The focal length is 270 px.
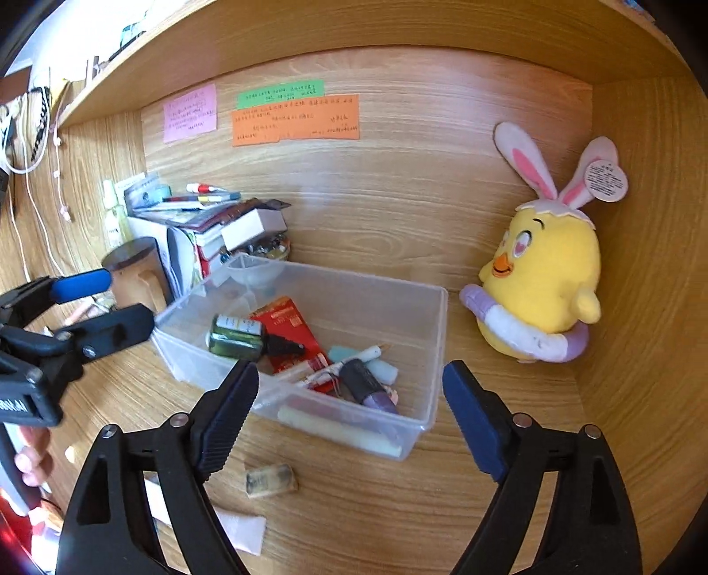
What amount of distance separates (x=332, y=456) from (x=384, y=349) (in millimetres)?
136

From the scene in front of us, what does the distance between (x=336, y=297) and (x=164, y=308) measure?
0.22 m

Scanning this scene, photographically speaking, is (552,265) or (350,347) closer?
(552,265)

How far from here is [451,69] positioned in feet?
0.76

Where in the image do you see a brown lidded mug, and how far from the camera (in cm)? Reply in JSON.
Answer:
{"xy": [137, 274], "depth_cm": 26.9}

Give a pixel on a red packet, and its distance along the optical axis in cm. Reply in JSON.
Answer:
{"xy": [288, 327], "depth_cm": 28.9}

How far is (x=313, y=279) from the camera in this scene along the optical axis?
1.026ft

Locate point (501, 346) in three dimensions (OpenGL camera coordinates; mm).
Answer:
(157, -54, -247)

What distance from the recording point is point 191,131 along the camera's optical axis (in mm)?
363

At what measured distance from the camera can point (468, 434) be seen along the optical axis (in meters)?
0.08

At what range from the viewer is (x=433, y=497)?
0.16 m

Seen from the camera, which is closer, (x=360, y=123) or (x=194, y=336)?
(x=194, y=336)

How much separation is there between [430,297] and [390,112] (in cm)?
23.5

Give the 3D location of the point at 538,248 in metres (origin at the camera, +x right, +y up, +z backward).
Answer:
(0.176, 0.042, -0.208)

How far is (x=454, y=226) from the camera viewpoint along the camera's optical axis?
1.142 feet

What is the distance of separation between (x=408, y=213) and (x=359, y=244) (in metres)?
0.09

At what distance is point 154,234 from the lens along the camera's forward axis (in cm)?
30.5

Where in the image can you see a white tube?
(239, 529)

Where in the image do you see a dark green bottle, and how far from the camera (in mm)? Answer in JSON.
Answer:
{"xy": [237, 339], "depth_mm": 233}

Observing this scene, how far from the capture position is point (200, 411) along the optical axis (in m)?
0.07

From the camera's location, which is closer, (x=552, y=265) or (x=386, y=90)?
(x=552, y=265)

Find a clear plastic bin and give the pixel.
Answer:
[425,354]

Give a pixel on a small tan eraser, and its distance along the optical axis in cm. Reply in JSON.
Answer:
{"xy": [270, 480], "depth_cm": 16.6}
